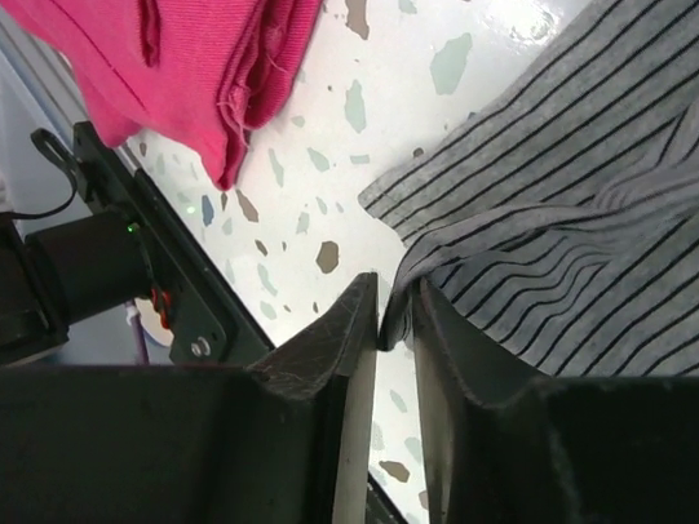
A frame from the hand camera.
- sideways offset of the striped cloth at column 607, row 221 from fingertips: 0.060 meters right
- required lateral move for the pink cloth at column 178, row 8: left
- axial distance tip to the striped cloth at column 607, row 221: 0.009 meters
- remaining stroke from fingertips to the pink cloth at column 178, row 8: 0.113 meters
